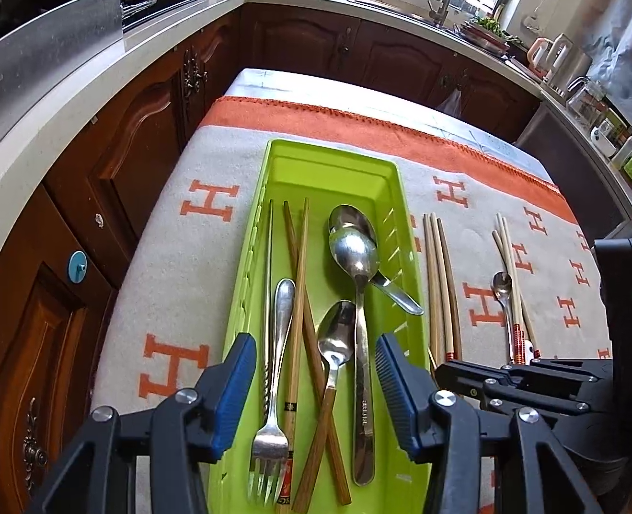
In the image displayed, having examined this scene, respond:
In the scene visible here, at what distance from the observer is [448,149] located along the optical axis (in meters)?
0.381

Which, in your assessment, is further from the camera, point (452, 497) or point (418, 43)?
point (418, 43)

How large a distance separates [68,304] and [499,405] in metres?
0.390

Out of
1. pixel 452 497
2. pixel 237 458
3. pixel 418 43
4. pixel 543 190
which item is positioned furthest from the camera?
pixel 418 43

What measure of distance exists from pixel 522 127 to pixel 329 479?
1.283 metres

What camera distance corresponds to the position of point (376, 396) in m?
0.183

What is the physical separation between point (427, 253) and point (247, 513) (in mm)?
255

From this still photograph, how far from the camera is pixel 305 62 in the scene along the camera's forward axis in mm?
786

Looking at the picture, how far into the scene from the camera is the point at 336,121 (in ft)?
1.173

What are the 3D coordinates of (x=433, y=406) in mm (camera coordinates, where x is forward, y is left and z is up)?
(72, -34, -43)

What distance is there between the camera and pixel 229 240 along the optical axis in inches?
8.97

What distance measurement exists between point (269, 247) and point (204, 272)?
5.3cm

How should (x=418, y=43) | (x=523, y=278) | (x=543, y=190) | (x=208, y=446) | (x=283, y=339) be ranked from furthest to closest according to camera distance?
(x=418, y=43) > (x=543, y=190) > (x=523, y=278) > (x=283, y=339) > (x=208, y=446)

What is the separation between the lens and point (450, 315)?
0.229 metres

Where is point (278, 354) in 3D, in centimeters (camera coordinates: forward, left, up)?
(17.9, 2.4, -6.2)

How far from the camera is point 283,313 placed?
0.195 metres

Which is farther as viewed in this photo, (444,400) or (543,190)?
(543,190)

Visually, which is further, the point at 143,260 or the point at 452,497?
the point at 143,260

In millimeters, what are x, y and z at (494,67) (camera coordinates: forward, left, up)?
(714, -610, 654)

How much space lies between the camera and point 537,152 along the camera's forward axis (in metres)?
0.803

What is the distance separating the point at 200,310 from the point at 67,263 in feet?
0.615

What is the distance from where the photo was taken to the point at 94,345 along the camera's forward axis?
282mm

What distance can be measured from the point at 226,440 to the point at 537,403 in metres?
0.147
